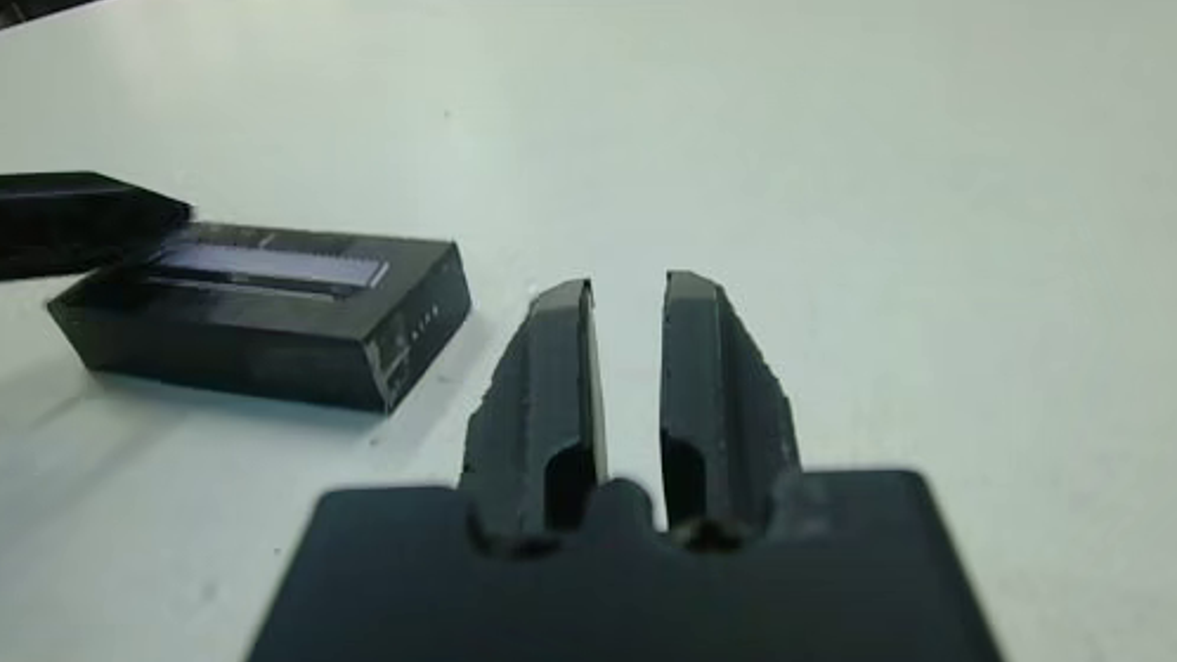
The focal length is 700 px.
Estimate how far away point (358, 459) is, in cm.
18.3
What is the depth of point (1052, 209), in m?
0.27
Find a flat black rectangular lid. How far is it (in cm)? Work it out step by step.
Pixel: (263, 310)
Endpoints: (55, 299), (456, 330)
Span in the image = sqrt((456 - 55)^2 + (330 - 299)^2) = 402 px
Physical span: about 12.0 cm
Distance = focal length * physical span / span in the image = 700 * 12.0 / 402 = 20.9 cm
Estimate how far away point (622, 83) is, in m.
0.43
